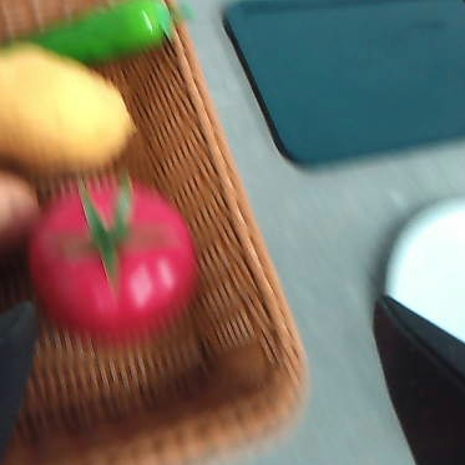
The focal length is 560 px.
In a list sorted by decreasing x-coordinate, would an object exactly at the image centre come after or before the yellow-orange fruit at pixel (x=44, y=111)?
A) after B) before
B)

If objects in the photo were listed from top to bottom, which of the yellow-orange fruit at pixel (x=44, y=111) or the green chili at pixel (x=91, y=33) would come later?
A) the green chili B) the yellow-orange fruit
B)

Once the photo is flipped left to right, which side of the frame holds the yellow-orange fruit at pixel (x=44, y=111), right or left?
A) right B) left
A)

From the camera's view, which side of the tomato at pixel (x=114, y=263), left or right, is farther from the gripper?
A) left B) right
A)

